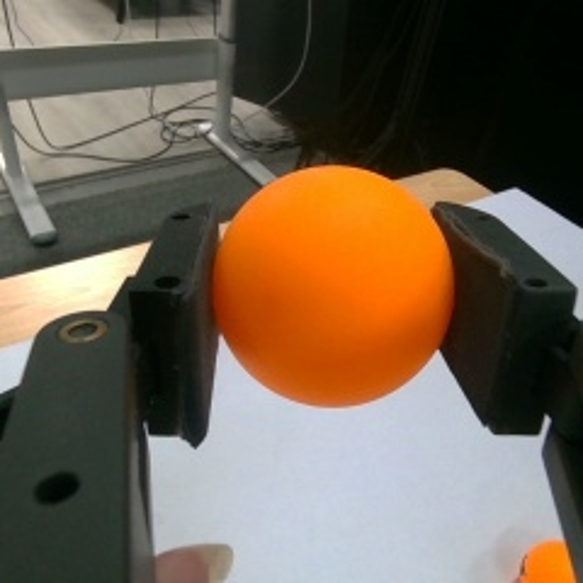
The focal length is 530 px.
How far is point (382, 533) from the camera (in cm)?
29.7
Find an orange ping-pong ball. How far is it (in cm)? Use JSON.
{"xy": [331, 270], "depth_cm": 9.1}
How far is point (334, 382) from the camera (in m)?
0.097
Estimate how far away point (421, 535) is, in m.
0.300
